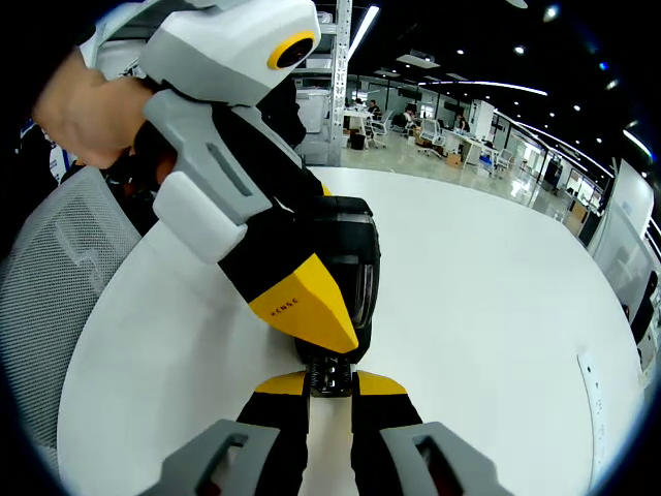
camera range to the spot at pixel (362, 85) = 154.7 inches
3D dist the spot at pixel (474, 177) to the spot at pixel (362, 85) = 136.8 inches
the spot at pixel (323, 303) or the spot at pixel (438, 370) nearer camera = The spot at pixel (323, 303)
nearer item, the spot at pixel (465, 337) vs the spot at pixel (474, 177) = The spot at pixel (465, 337)
camera distance difference the spot at pixel (405, 163) vs the spot at pixel (197, 113) = 107.7 inches
